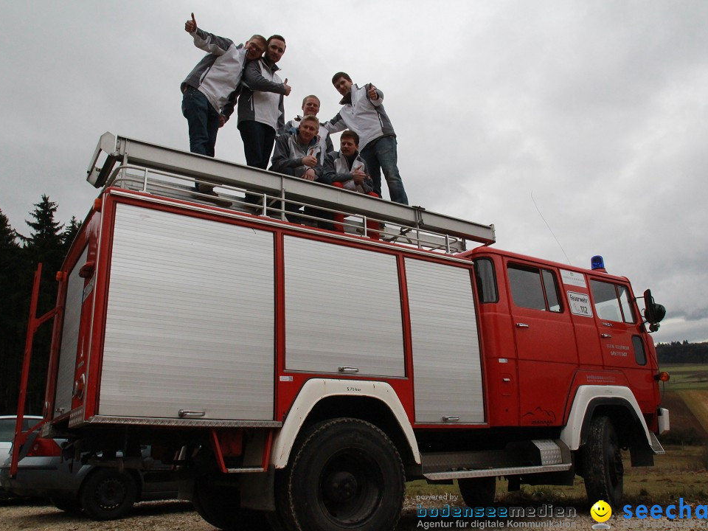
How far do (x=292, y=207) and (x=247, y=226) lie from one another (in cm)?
106

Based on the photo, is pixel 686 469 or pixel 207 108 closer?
pixel 207 108

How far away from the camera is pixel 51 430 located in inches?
207

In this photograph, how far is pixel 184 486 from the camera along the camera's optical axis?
528cm

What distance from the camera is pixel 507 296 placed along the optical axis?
661 cm

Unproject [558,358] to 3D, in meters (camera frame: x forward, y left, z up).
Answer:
(6.77, -2.36, -1.07)

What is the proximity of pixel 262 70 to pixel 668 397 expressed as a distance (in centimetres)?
4642

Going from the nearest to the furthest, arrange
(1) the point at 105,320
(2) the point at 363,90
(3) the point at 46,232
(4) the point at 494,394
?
(1) the point at 105,320 → (4) the point at 494,394 → (2) the point at 363,90 → (3) the point at 46,232

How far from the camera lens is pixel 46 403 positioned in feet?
18.6

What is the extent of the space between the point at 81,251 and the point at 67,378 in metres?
1.13

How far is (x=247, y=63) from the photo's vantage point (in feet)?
22.4

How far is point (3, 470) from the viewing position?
8.28m

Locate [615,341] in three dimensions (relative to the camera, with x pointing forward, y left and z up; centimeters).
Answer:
(764, -341, -99)

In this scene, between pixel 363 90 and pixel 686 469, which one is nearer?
pixel 363 90

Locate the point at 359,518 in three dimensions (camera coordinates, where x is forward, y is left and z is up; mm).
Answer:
(4785, -46, -2054)

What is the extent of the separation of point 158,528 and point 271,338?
3594 millimetres

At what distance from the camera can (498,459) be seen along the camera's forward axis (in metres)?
6.30

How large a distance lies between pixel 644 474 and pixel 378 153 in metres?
11.9

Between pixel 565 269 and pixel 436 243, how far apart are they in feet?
6.38

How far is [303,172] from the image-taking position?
6745 millimetres

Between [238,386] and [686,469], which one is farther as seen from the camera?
[686,469]

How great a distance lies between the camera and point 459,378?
587 cm

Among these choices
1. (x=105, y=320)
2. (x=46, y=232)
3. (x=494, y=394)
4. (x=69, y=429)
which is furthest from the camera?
(x=46, y=232)
